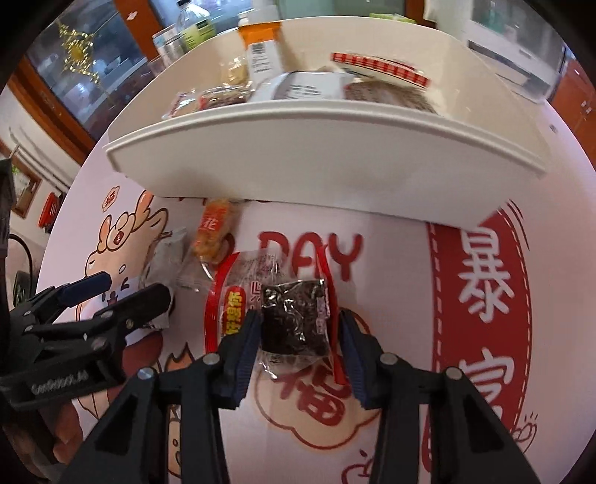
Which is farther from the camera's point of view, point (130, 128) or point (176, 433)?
point (130, 128)

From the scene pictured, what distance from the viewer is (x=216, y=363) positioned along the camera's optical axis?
0.074 m

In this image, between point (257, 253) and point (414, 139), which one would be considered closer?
point (414, 139)

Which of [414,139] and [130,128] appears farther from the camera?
[130,128]

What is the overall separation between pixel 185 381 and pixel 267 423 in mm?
81

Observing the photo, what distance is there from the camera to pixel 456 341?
110 mm

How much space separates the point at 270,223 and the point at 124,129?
17.0 centimetres

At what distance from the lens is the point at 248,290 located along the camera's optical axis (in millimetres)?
124

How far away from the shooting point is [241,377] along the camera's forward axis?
7.6cm

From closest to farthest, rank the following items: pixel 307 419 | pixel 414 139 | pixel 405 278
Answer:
1. pixel 414 139
2. pixel 307 419
3. pixel 405 278

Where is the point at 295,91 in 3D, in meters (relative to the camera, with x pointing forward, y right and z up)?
(0.129, -0.002, 0.116)

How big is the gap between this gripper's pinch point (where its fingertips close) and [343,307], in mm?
26

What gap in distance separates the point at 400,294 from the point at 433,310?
24mm

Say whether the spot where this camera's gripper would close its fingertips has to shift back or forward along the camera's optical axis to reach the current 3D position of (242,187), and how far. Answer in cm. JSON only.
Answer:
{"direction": "forward", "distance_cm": 1.9}

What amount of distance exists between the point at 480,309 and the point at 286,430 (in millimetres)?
147

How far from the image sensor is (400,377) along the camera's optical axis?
65 millimetres

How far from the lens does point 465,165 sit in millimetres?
77

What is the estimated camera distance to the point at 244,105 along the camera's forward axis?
3.14 inches

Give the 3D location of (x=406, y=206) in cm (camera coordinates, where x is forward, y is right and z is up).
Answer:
(12.7, 6.6, 3.0)

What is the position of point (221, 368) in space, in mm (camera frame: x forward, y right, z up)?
(75, -29, -42)

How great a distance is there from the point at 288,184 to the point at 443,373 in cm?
12.7

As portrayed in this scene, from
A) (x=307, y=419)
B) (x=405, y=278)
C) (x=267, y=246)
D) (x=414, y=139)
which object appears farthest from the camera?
(x=267, y=246)

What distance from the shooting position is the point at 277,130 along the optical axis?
0.089 meters

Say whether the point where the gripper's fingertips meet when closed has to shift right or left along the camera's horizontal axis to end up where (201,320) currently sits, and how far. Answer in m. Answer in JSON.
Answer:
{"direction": "left", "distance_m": 0.068}

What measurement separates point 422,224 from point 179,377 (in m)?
0.164

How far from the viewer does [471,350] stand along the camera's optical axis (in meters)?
0.105

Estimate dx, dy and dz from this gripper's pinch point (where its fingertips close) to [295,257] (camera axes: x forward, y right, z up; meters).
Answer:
(0.018, -0.003, 0.036)
